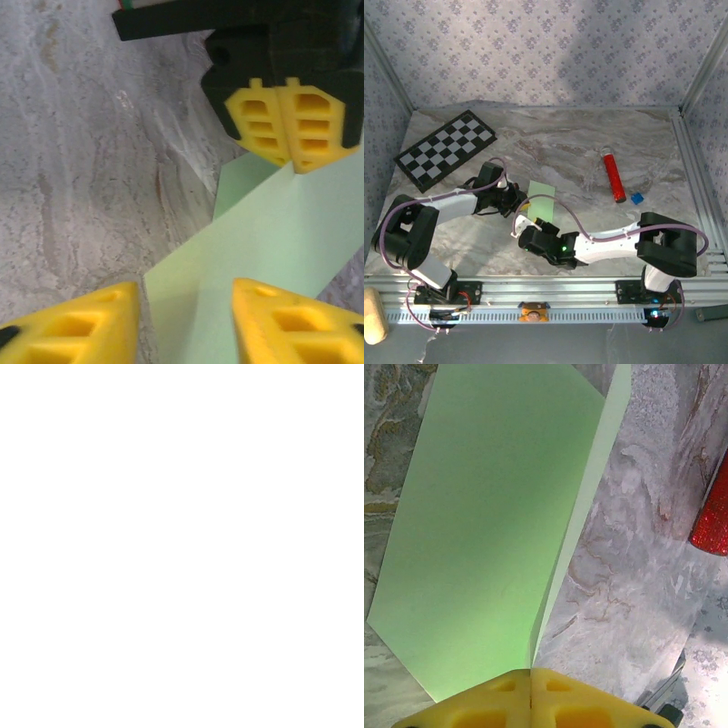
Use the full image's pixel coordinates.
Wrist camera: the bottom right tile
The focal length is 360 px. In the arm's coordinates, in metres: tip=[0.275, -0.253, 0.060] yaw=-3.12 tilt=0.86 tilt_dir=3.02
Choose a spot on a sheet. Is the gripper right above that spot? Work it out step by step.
Sheet: pixel (491, 508)
Spot straight below the gripper: (422, 610)
Gap right in the image ≈ 0.033 m
Gap up in the image ≈ 0.026 m
Image right, in the arm's axes = (cos(yaw), sin(yaw)) = (cos(-3.12), sin(-3.12)) = (-1.000, -0.022)
Image up, in the arm's axes = (-sin(yaw), cos(yaw)) = (0.022, -1.000)
Move = gap right × image right + gap up × image up = 0.033 × (-1.000, -0.022) + 0.026 × (0.022, -1.000) = (-0.032, -0.027) m
Target = tip + move = (0.275, -0.253) + (-0.032, -0.027) = (0.243, -0.280) m
Distance to move = √((-0.032)² + (-0.027)²) = 0.042 m
Lined up (within 0.02 m)? 0.042 ≥ 0.02, so no
